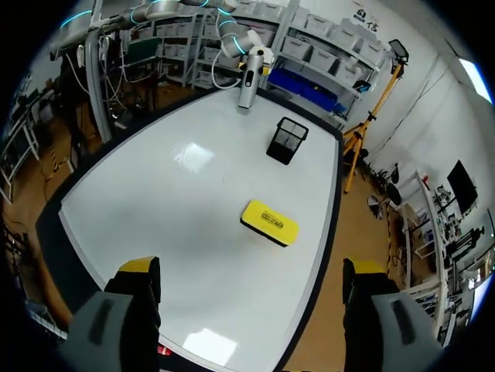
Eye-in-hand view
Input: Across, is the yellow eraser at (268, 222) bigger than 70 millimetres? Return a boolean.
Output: False
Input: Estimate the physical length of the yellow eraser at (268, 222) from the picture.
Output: Looks like 110 millimetres.
